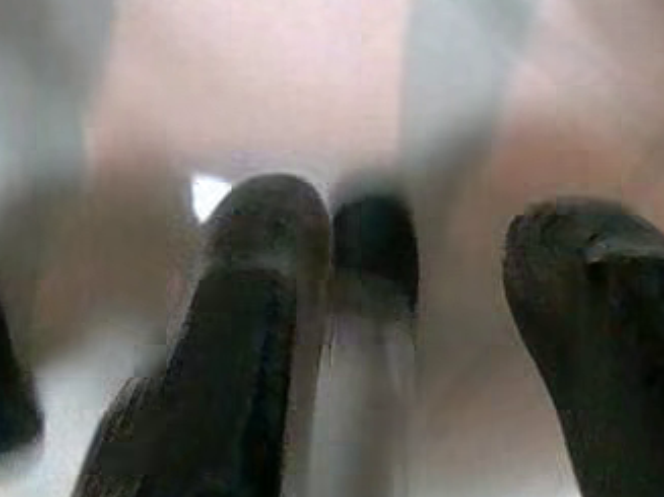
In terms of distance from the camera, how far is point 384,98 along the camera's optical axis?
59.2 cm

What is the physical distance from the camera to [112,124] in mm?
612

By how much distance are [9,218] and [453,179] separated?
0.335 meters

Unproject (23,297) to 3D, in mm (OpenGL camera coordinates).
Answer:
(-234, -36, -639)

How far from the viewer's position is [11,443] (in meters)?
0.651

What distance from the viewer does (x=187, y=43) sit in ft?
1.970

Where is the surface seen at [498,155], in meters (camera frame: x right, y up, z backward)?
(0.121, 0.068, -0.591)

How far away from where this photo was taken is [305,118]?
0.600 metres

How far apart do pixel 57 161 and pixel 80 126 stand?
0.031 m

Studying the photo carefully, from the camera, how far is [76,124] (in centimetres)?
61.4

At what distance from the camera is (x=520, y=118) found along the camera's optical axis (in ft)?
1.917

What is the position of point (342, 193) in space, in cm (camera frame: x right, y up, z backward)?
(0.8, 4.1, -60.6)

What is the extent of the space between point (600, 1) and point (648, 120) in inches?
3.62

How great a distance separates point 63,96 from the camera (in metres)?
0.612

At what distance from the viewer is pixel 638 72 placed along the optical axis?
0.566 metres

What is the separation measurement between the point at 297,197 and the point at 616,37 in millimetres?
534
